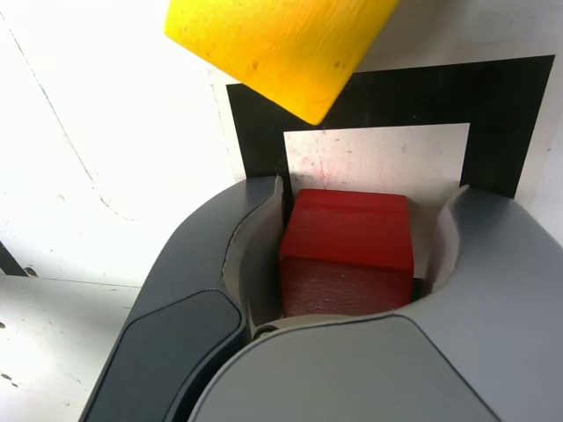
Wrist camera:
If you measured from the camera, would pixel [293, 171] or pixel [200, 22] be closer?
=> Pixel [200, 22].
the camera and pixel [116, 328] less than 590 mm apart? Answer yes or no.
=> Yes.
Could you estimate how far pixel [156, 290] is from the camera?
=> Around 78 mm.
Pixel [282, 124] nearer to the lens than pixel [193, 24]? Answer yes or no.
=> No.
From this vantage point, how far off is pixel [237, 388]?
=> Around 55 mm.
